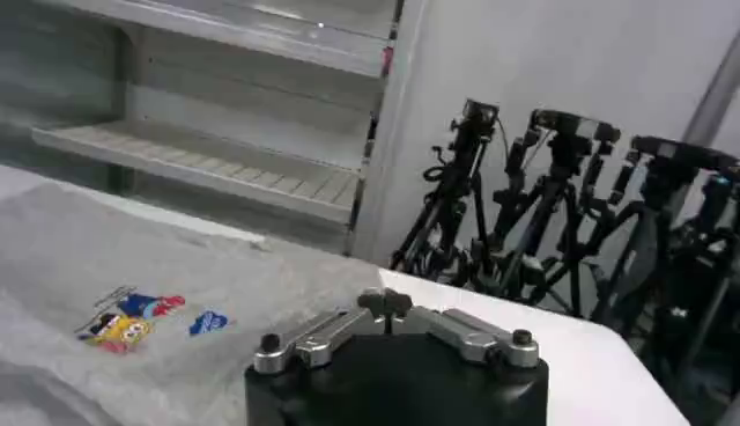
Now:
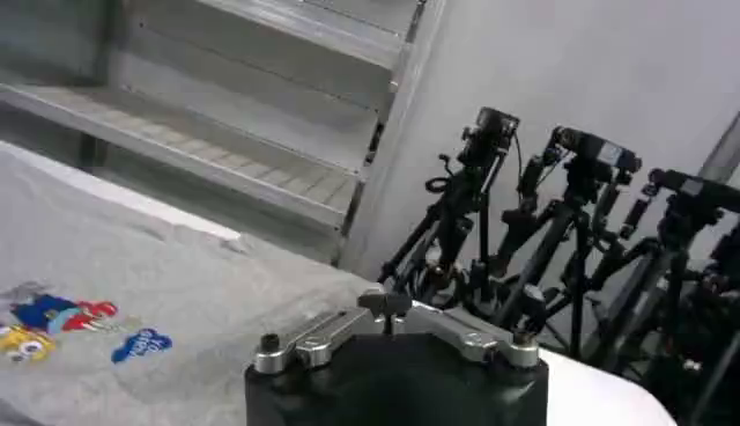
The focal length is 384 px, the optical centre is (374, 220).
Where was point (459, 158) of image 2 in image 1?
[450, 147]
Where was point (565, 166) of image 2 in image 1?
[549, 143]
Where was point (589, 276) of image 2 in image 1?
[584, 242]
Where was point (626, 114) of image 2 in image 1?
[606, 86]
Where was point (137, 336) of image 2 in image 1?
[202, 316]
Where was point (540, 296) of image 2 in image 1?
[539, 266]
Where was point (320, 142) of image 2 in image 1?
[323, 147]
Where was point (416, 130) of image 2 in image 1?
[410, 124]
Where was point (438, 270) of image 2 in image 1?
[440, 251]
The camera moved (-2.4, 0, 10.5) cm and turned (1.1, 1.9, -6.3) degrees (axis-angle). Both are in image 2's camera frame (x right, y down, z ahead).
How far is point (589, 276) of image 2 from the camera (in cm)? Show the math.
Match in image 1: (584, 242)
Lens distortion: small
Corrected for the turn = (584, 242) rotated by (-1.1, -1.9, 6.3) degrees = (564, 271)
Shift in x = 564 - 589 = -25 px
Pixels from centre = 564 - 374 = 190 px
Depth = (focal length * move right - pixels from centre * move ahead) / shift = (384 * (-2.4) - 190 * 10.5) / (-25) = (-921.6 - 1995) / (-25) = -2916.6 / (-25) = 116.7 cm
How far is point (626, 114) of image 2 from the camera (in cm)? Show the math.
Match in image 1: (606, 86)
Lens distortion: small
Corrected for the turn = (606, 86) rotated by (-1.1, -1.9, 6.3) degrees = (600, 122)
Shift in x = 600 - 626 = -26 px
Pixels from centre = 600 - 374 = 226 px
Depth = (focal length * move right - pixels from centre * move ahead) / shift = (384 * (-2.4) - 226 * 10.5) / (-26) = (-921.6 - 2373) / (-26) = -3294.6 / (-26) = 126.7 cm
